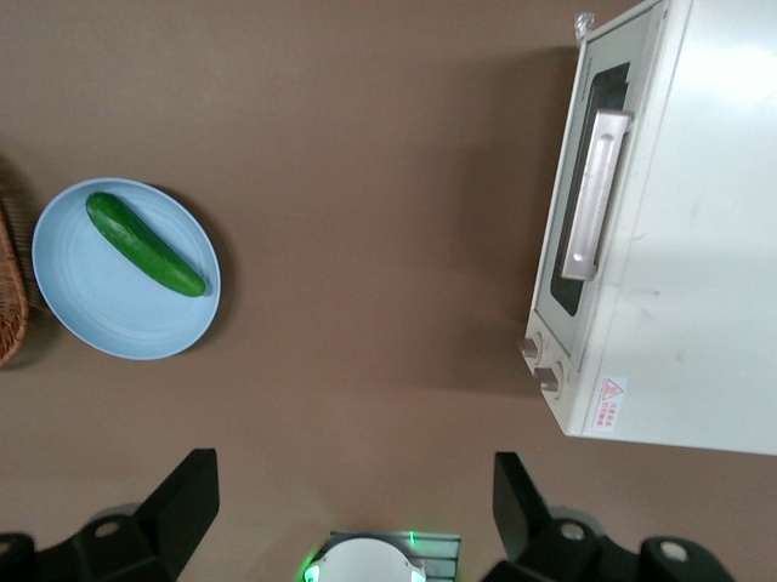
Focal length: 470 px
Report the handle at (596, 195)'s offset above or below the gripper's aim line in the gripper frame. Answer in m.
0.101 m up
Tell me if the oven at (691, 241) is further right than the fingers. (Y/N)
Y
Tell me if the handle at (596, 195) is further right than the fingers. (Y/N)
Y
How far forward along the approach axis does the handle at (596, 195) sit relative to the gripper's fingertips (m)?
0.228 m
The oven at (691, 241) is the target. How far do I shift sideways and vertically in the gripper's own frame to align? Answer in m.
0.239 m right / 0.065 m up
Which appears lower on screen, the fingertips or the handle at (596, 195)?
the fingertips
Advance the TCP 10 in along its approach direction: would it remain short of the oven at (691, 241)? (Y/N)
N
